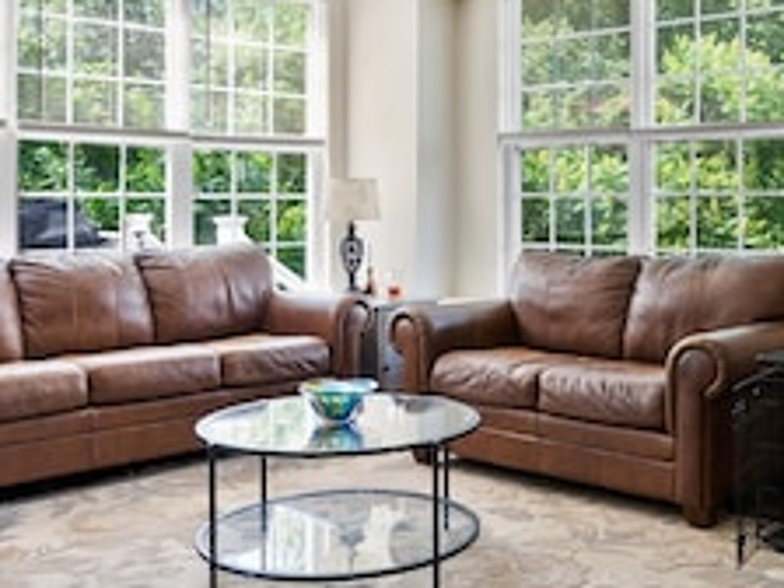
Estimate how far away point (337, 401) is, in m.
3.28
